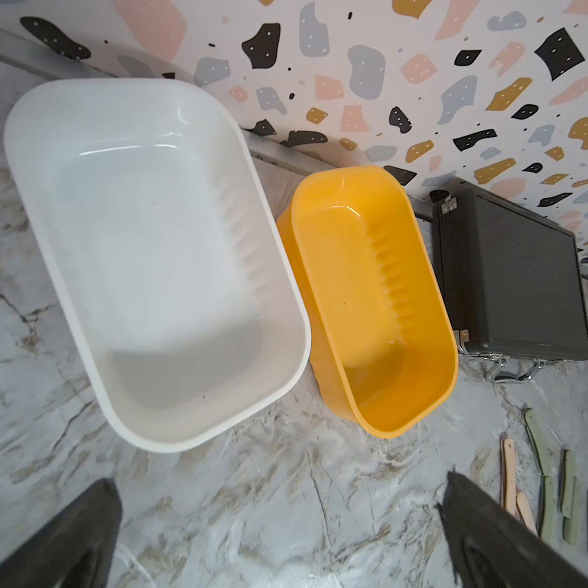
Suppose the lens faces south horizontally: is the yellow tub @ (x=385, y=364) more to the west or east of the image centre?
Answer: West.
Which half of the photo, right or left, would you crop off to keep the part of the white tub @ (x=134, y=174)?
Answer: Right.
